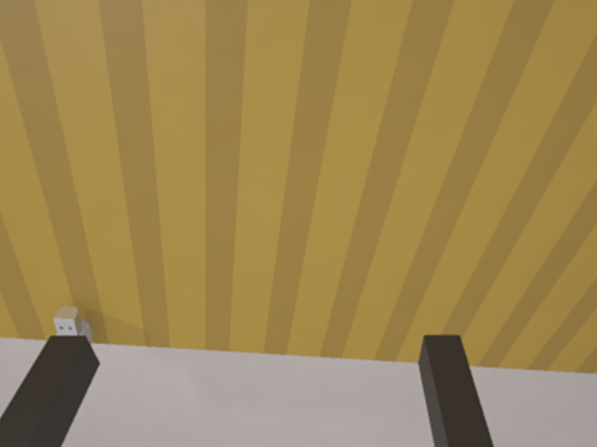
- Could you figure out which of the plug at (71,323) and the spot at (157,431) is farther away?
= spot at (157,431)
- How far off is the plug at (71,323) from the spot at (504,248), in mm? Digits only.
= 183
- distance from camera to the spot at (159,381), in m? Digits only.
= 1.457
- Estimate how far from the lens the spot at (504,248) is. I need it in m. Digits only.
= 0.178
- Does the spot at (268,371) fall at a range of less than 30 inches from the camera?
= no
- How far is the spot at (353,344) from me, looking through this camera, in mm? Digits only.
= 217
